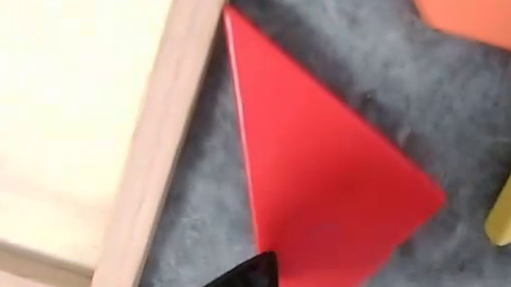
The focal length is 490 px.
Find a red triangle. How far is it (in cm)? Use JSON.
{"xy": [338, 196], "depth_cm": 12.6}
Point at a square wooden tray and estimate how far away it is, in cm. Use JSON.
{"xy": [85, 28], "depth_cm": 11.6}
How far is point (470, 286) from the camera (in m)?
0.143
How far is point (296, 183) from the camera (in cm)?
12.5
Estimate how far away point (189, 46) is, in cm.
11.3
